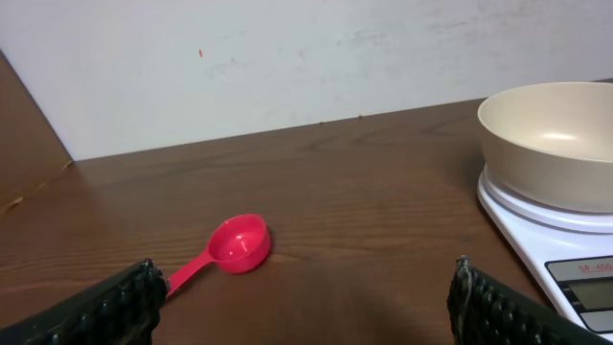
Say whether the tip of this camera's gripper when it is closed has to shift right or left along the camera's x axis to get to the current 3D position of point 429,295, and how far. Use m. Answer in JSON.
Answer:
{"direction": "right", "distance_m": 0.103}

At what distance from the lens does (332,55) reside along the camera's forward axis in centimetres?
54.5

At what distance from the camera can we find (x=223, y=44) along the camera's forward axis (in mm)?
536

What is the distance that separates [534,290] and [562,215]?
0.229 ft

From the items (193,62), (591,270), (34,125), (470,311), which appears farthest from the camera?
(34,125)

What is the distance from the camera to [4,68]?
55.0 cm

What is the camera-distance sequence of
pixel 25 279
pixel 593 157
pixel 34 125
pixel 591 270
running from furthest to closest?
pixel 34 125
pixel 25 279
pixel 593 157
pixel 591 270

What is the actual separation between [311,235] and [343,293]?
0.280 ft

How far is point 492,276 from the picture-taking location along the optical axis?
26.6 cm

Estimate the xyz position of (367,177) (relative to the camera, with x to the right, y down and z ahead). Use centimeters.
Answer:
(7.9, 0.6, 42.5)

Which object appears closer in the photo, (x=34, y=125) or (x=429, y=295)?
(x=429, y=295)

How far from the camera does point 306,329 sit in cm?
25.4

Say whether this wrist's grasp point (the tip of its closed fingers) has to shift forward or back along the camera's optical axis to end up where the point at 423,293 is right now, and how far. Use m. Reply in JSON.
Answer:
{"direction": "forward", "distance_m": 0.168}

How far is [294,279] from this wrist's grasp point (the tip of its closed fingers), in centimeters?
21.6

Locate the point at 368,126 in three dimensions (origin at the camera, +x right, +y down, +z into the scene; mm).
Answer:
(106, -83, 561)

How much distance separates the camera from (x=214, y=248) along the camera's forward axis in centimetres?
32.3

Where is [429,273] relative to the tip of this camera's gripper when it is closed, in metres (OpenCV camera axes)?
(0.110, 0.057, 0.185)

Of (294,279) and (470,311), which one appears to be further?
(294,279)

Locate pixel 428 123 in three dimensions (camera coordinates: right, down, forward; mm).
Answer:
(205, -86, 534)

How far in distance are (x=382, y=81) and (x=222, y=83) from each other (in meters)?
0.294

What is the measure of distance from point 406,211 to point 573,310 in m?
0.166

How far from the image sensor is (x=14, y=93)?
564 mm

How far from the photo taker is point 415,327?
0.241m

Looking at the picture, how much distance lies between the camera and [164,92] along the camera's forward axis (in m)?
0.582

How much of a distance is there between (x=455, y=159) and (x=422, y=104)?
20.1 centimetres

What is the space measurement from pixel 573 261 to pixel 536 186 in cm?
6.2

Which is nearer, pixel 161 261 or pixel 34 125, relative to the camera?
pixel 161 261
